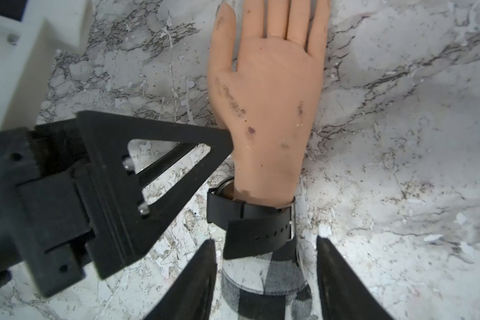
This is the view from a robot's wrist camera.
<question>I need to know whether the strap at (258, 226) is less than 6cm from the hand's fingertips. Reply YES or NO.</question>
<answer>YES</answer>
